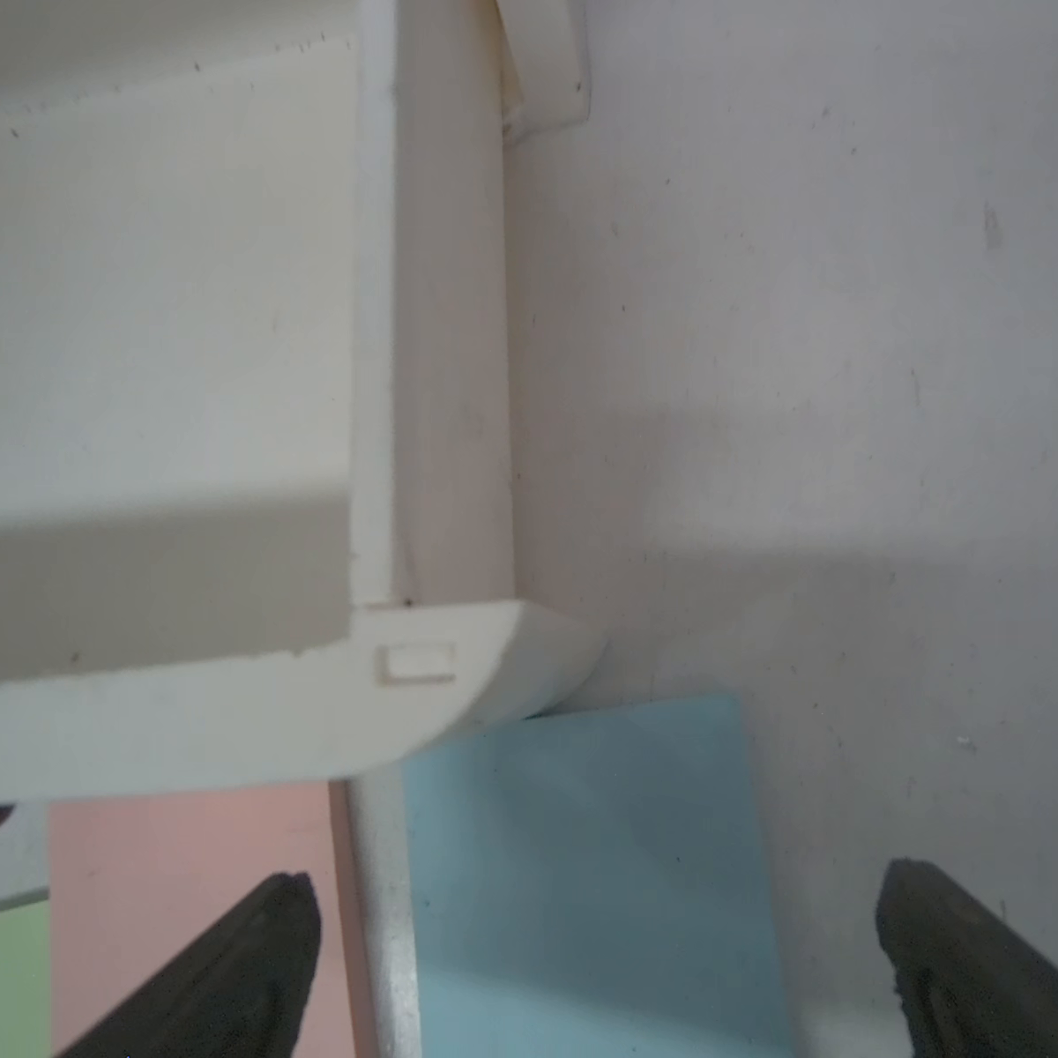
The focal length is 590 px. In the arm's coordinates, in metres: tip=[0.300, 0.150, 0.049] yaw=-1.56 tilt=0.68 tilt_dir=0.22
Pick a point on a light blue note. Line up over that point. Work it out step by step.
Light blue note: pixel (584, 823)
Spot straight below the gripper: (596, 835)
Gap right in the image ≈ -0.002 m
Gap up in the image ≈ 0.002 m
Image right, in the arm's axes = (cos(yaw), sin(yaw)) = (cos(-1.56), sin(-1.56)) = (0.011, -1.000)
Image up, in the arm's axes = (-sin(yaw), cos(yaw)) = (1.000, 0.011)
Move = gap right × image right + gap up × image up = -0.002 × (0.011, -1.000) + 0.002 × (1.000, 0.011) = (0.002, 0.002) m
Target = tip + move = (0.300, 0.150) + (0.002, 0.002) = (0.302, 0.152) m
Length of the move = √(0.002² + 0.002²) = 0.003 m
Lined up before the move (within 0.02 m)? 0.003 < 0.02, so yes
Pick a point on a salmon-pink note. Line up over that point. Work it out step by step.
Salmon-pink note: pixel (192, 878)
Spot straight below the gripper: (596, 835)
Gap right in the image ≈ -0.097 m
Gap up in the image ≈ -0.013 m
Image right, in the arm's axes = (cos(yaw), sin(yaw)) = (cos(-1.56), sin(-1.56)) = (0.011, -1.000)
Image up, in the arm's axes = (-sin(yaw), cos(yaw)) = (1.000, 0.011)
Move = gap right × image right + gap up × image up = -0.097 × (0.011, -1.000) + (-0.013) × (1.000, 0.011) = (-0.014, 0.097) m
Target = tip + move = (0.300, 0.150) + (-0.014, 0.097) = (0.286, 0.247) m
Length of the move = √((-0.014)² + 0.097²) = 0.098 m
Lined up before the move (within 0.02 m)? 0.098 ≥ 0.02, so no
